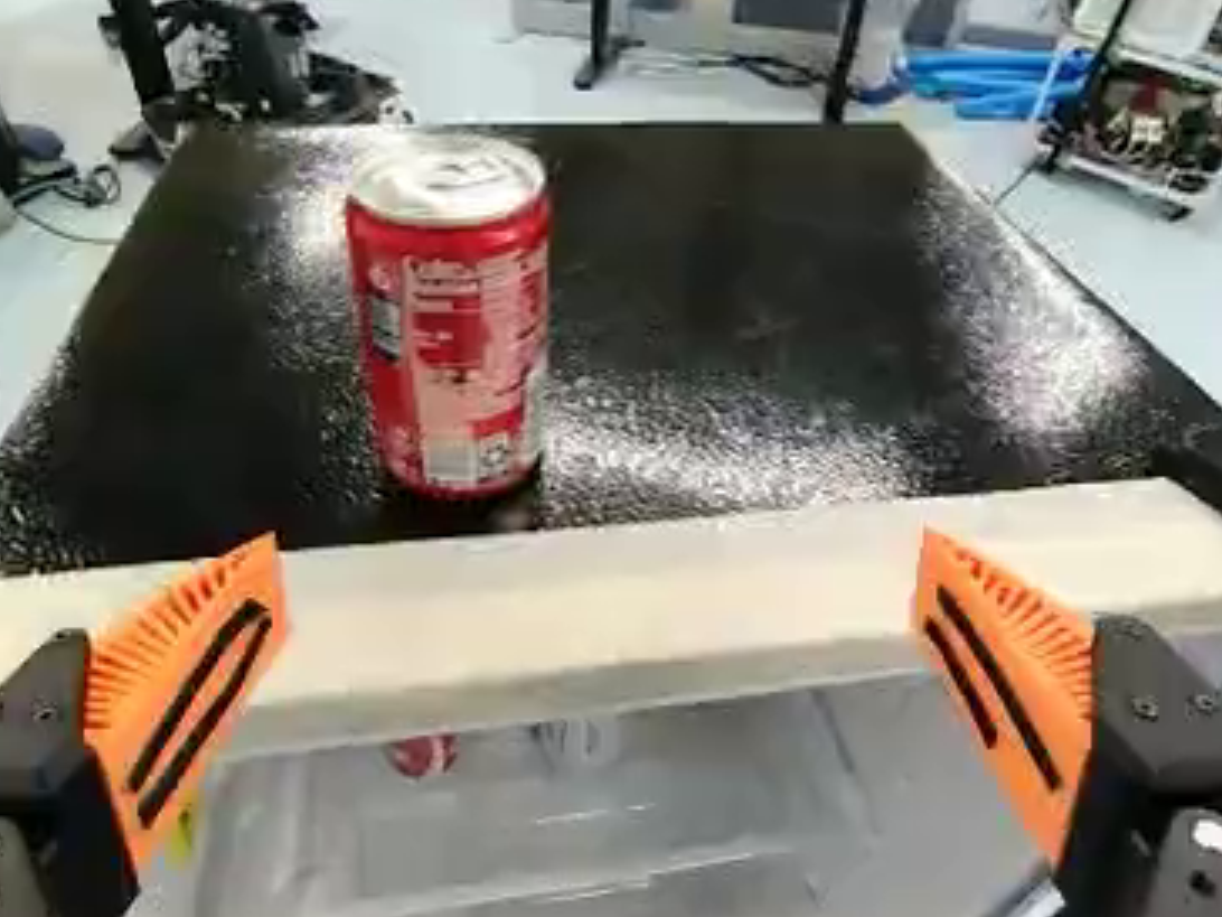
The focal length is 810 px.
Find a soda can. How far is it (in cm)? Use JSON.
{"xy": [454, 314], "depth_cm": 21.9}
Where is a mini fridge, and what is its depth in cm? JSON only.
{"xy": [804, 314], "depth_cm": 36.8}
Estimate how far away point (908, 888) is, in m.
0.537
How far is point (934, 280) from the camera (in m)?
0.397
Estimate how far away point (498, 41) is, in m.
3.326
